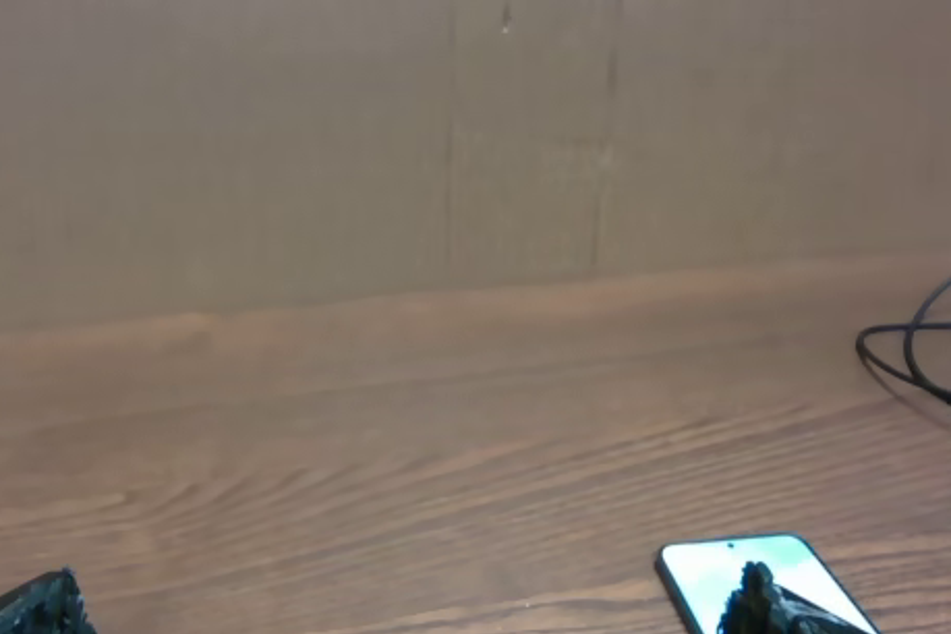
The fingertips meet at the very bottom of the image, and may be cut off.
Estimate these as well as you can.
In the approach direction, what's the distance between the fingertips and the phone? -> Around 175 mm
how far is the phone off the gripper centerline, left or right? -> Right by 134 mm
